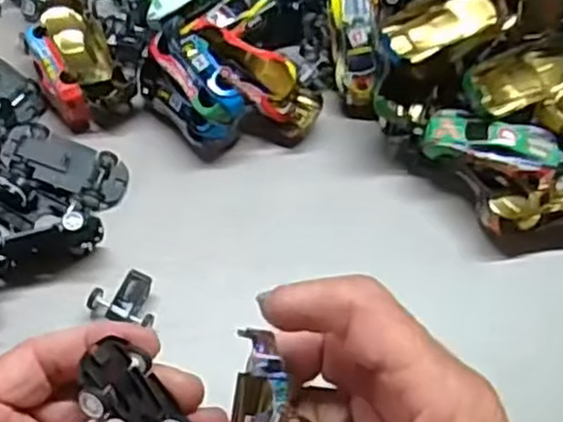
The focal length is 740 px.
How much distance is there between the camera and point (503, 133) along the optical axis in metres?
0.394

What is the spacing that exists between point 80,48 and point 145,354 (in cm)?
22.9

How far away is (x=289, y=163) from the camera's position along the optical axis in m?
0.408

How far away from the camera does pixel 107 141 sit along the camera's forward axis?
388 millimetres

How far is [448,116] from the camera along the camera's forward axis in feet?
1.305

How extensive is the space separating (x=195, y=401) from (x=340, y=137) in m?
0.206

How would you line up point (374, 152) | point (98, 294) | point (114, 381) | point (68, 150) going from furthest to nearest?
point (374, 152) > point (68, 150) > point (98, 294) > point (114, 381)

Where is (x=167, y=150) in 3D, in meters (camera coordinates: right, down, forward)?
(-0.062, -0.032, 0.393)

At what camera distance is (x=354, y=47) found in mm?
411

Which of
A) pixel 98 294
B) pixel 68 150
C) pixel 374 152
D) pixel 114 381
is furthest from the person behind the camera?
pixel 374 152

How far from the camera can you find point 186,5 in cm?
42.3

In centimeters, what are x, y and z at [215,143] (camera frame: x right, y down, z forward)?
(-3.6, -3.5, 38.9)

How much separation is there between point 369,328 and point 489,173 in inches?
7.88

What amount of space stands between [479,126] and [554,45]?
0.215 ft

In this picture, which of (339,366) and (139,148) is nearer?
(339,366)

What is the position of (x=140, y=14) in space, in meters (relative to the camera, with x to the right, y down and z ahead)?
(-0.083, -0.114, 0.428)

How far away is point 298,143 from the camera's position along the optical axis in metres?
0.411

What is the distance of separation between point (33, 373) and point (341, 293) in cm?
10.8

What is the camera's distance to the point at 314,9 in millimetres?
436

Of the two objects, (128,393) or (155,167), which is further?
(155,167)

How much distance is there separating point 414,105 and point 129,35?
164 millimetres

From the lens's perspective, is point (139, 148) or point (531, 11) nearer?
point (139, 148)

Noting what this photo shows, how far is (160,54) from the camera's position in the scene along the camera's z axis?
0.388 m
